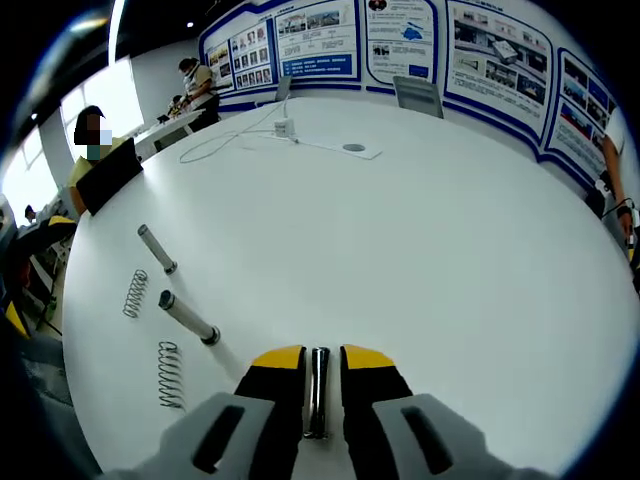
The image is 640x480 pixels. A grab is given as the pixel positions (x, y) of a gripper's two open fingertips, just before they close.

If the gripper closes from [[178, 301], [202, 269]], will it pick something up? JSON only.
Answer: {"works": false, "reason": "misses"}

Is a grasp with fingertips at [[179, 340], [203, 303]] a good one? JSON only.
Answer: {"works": true}

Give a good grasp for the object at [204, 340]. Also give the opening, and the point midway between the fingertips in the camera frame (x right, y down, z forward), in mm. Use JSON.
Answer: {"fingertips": [[190, 357], [195, 291]], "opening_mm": 49, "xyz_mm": [-85, 48, 110]}

